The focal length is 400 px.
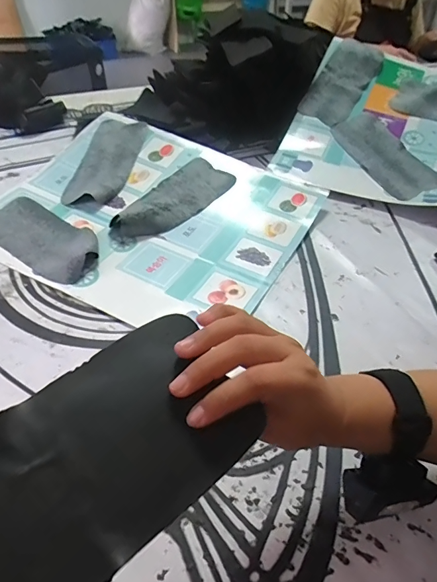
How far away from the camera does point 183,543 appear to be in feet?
1.07

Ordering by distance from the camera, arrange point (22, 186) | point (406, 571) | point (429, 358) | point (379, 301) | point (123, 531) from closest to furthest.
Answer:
point (123, 531) → point (406, 571) → point (429, 358) → point (379, 301) → point (22, 186)

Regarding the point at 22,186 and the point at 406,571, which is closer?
the point at 406,571

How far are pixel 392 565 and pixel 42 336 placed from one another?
0.42 m

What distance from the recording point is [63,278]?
0.54 meters

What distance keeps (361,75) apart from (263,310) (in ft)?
2.27

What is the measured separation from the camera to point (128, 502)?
0.665 ft

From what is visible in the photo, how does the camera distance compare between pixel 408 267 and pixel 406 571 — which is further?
pixel 408 267

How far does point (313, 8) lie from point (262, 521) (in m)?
2.04

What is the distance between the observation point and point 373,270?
0.59 metres

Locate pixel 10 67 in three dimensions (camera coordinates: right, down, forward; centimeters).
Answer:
(-48.5, -52.2, 93.9)

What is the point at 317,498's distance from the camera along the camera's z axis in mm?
356

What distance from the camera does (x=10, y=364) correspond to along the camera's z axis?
447 mm

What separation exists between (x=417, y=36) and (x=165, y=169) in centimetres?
186.6

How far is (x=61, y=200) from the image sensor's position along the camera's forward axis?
0.68 m

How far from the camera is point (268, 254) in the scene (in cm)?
59.7

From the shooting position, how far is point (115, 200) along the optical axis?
0.69 m

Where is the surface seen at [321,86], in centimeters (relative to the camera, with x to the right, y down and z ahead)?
(22.3, -44.3, 87.2)

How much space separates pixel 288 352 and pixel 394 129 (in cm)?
76.9

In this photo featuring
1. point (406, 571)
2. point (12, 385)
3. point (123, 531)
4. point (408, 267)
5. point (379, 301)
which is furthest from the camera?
point (408, 267)

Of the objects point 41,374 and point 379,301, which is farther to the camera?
point 379,301

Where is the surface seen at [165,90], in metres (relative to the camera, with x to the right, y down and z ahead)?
(-0.116, -0.443, 0.890)

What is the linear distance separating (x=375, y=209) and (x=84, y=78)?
1427 mm
